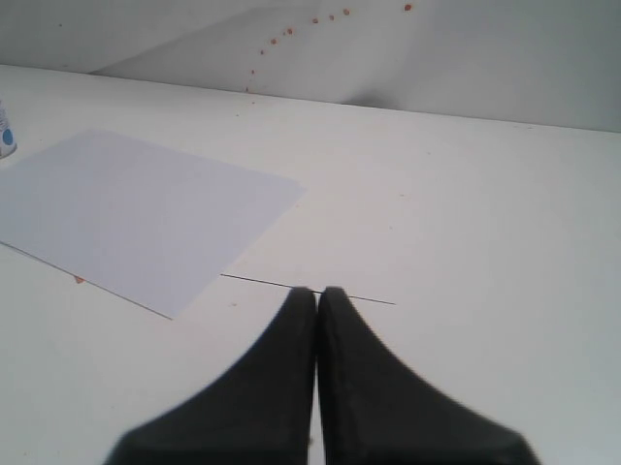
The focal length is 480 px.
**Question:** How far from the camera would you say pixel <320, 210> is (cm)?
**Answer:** 46.6 cm

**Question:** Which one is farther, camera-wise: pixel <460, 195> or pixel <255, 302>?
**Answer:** pixel <460, 195>

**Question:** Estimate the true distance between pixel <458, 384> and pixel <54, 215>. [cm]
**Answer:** 37.5 cm

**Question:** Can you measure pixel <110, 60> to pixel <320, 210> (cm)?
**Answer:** 48.5 cm

